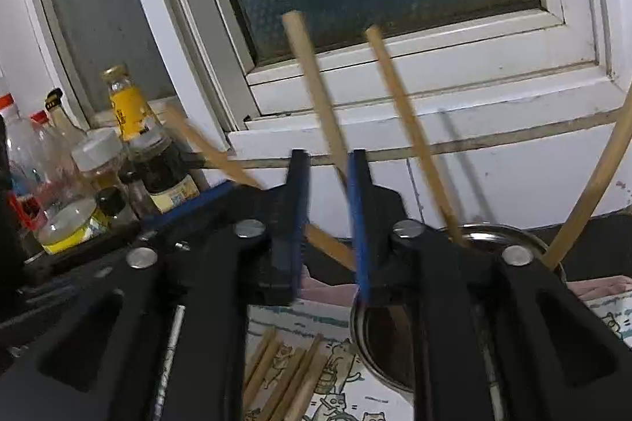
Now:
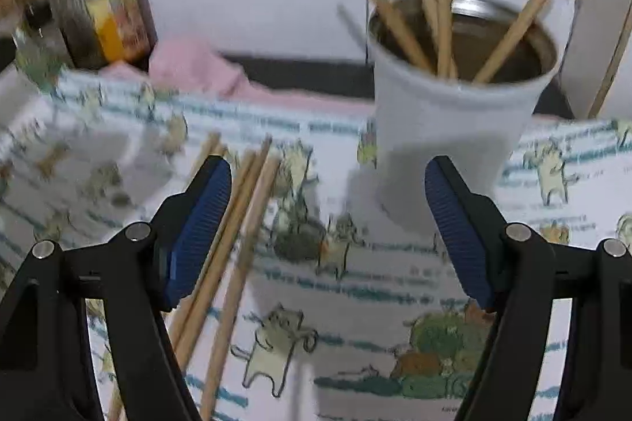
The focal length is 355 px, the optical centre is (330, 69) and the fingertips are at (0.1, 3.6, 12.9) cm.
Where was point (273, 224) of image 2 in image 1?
[313, 416]
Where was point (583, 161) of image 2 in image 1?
out of view
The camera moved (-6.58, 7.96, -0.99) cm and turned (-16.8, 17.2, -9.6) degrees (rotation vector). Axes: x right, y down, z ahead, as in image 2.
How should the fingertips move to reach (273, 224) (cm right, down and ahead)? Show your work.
Match in image 1: (313, 416)
Lens distortion: too large to triangulate
Depth ≈ 21.3 cm
Right of the camera ≈ -3.7 cm
Down from the camera ≈ 10.1 cm
Offset = (right, down, depth) - fingertips = (-3.7, 10.1, 21.3) - (0.1, 3.6, 12.9) = (-3.8, 6.5, 8.4) cm
Between the fingers? no
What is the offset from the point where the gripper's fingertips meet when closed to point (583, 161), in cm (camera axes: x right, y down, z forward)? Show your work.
Match in image 1: out of view, so can't triangulate
Depth ≈ 21.1 cm
Right of the camera ≈ 19.1 cm
Down from the camera ≈ 6.9 cm
Offset = (right, down, depth) - fingertips = (19.1, 6.9, 21.1) - (0.1, 3.6, 12.9) = (19.0, 3.3, 8.2) cm
Between the fingers? no
